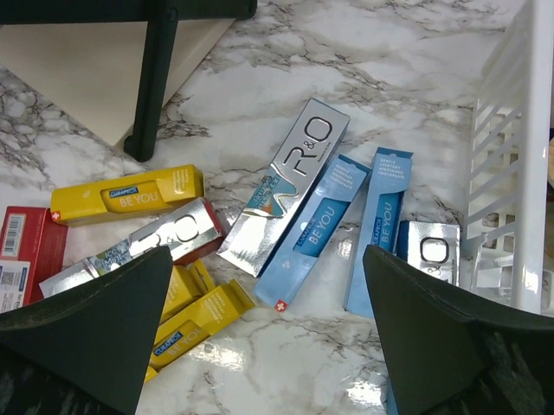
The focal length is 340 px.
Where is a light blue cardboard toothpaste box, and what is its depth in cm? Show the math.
Position in the image: (287, 270)
Opposite edges: (267, 303), (354, 161)
Span in the image = √((354 - 267)² + (303 - 161)²) = 167 px
Physical span ≈ 16.4 cm
Depth = focal length · physical span / span in the image = 340 · 16.4 / 167 = 33.4 cm
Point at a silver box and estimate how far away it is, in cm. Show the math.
Position in the image: (316, 134)
Opposite edges: (237, 266), (332, 108)
Span in the image = √((332 - 237)² + (266 - 108)²) = 184 px
Physical span ≈ 18.3 cm
Depth = focal length · physical span / span in the image = 340 · 18.3 / 184 = 33.8 cm
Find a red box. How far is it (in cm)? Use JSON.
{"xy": [31, 239], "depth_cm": 34.7}
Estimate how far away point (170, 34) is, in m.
0.302
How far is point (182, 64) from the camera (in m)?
0.385
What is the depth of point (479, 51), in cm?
38.4
